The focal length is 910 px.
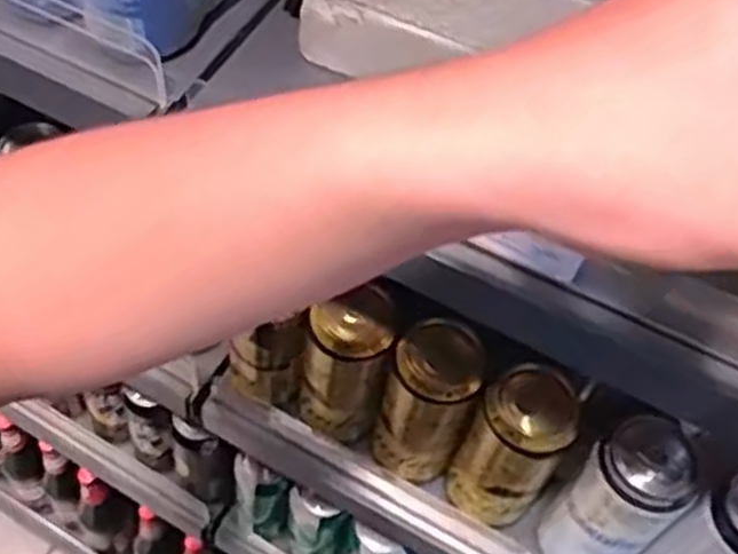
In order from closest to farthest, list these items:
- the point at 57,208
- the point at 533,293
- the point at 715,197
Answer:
the point at 715,197 < the point at 57,208 < the point at 533,293

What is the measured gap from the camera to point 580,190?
0.207m

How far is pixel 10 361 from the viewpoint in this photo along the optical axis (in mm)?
300

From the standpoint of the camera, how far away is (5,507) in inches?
59.85

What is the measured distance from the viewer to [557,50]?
216 millimetres

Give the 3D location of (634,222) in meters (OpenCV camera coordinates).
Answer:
(0.056, -0.012, 0.204)

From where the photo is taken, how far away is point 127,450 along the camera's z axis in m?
1.125

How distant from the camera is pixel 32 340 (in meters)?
0.291

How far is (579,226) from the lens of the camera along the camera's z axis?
0.209 m

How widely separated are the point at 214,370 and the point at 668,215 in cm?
62.9

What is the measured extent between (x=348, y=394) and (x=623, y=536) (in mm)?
208

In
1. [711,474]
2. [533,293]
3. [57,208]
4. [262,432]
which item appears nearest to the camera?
[57,208]

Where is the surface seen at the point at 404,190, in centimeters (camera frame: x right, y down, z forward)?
(0.8, -2.1, 22.6)

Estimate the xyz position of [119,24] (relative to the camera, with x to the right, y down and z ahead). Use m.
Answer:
(-0.133, -0.135, 0.469)

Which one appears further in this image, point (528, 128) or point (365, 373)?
point (365, 373)

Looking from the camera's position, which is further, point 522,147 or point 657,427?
point 657,427

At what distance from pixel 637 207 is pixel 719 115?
0.024m

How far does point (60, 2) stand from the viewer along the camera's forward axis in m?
0.494

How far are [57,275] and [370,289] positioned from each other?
38.7cm

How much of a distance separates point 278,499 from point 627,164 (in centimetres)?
88.1

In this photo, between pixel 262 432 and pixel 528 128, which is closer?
pixel 528 128

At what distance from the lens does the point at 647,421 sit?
2.083ft
